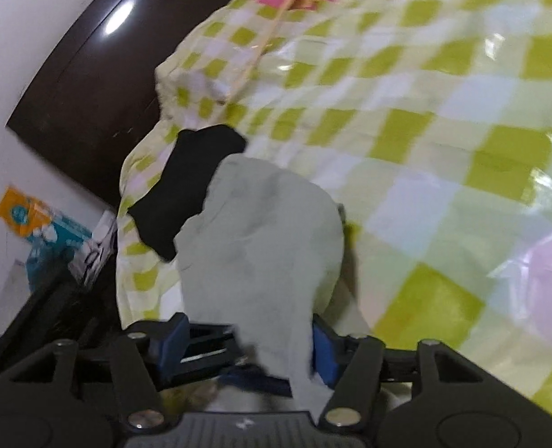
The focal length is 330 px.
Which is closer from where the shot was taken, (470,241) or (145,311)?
(470,241)

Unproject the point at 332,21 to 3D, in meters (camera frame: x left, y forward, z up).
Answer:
(-0.110, 0.525, 0.369)

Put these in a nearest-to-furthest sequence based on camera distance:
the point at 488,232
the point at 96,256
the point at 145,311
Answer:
the point at 488,232 < the point at 145,311 < the point at 96,256

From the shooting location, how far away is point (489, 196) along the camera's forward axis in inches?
7.03

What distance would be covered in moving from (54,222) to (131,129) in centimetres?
44.9

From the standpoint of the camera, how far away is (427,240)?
199mm

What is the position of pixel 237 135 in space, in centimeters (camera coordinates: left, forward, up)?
(6.4, 55.3, 15.1)

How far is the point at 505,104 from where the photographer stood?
0.196m

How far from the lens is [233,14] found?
2.566ft

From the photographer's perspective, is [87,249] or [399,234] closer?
[399,234]

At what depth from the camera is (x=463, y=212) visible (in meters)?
0.188

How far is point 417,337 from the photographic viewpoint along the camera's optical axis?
172mm

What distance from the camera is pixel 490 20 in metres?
0.243

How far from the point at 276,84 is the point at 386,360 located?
0.581 m

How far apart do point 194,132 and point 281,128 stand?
209mm

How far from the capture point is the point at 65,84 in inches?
34.74

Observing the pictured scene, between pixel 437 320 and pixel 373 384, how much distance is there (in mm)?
123
